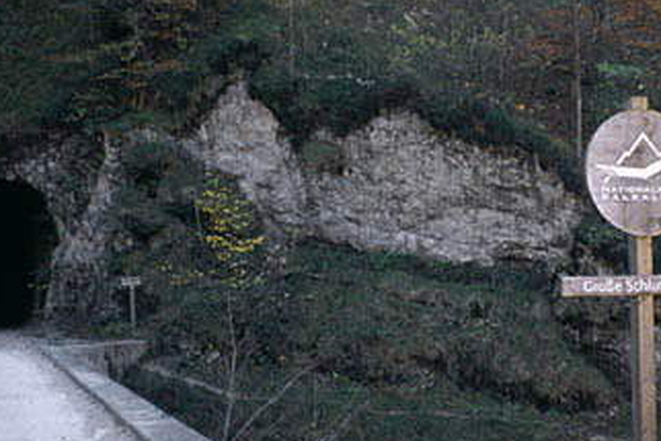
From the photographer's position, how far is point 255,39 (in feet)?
84.7

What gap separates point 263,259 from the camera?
22275 mm

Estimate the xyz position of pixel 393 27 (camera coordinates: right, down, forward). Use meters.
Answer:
(2.06, -6.23, 27.73)

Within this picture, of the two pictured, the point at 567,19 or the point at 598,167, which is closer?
the point at 598,167

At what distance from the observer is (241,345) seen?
1897cm

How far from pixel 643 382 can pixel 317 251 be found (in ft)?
62.3

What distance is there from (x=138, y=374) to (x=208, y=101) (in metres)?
9.67

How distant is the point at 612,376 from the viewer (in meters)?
20.4

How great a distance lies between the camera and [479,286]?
22.5m

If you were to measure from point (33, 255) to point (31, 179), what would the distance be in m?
6.53

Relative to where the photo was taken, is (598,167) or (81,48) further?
(81,48)

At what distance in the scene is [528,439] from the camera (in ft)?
54.6

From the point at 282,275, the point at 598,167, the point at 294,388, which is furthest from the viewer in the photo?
the point at 282,275

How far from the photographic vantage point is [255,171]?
25041 mm

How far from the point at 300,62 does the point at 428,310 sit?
916cm

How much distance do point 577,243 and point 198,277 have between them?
984 centimetres

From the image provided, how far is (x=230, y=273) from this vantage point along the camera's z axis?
2112 cm

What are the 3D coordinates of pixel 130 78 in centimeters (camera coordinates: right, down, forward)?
(-537, -391, 2478)

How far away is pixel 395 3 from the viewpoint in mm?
28972

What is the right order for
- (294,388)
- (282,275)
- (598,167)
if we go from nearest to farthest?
1. (598,167)
2. (294,388)
3. (282,275)

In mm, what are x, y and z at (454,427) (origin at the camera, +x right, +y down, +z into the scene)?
(2425, 3994, 16623)

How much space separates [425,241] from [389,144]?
117 inches

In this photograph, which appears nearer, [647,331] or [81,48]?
[647,331]
